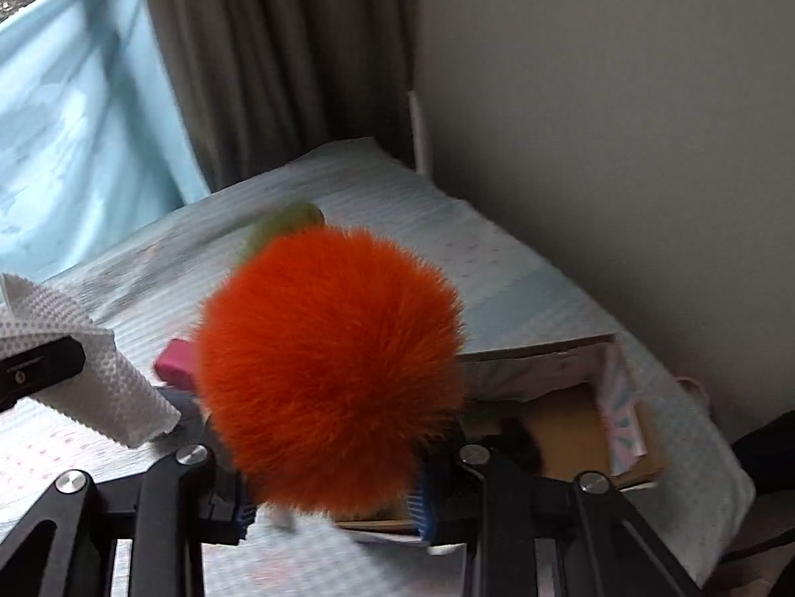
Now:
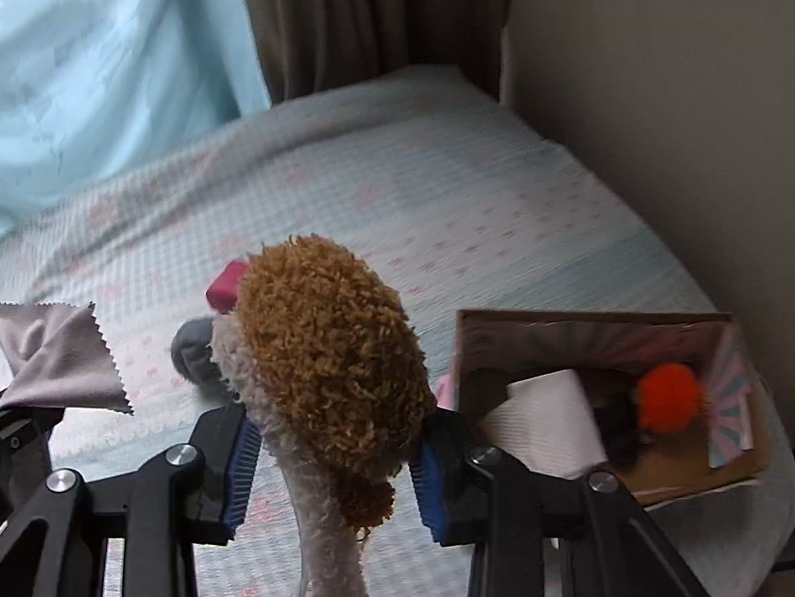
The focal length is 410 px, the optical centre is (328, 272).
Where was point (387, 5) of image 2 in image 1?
[302, 89]
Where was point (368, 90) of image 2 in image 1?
[287, 174]
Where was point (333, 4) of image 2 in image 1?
[253, 95]
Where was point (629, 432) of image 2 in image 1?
[526, 452]
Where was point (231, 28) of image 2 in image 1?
[167, 123]
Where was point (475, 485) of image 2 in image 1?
on the gripper
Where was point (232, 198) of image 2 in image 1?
[174, 284]
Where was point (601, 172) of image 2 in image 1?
[513, 216]
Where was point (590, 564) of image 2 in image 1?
on the gripper
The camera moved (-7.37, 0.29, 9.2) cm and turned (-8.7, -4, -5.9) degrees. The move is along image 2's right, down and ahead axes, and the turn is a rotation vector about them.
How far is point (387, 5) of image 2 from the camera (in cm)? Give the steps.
Match in image 1: (302, 89)
Lens distortion: too large to triangulate
Depth ≈ 72.5 cm
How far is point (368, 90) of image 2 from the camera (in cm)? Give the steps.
Match in image 1: (287, 174)
Lens distortion: too large to triangulate
Depth ≈ 70.2 cm
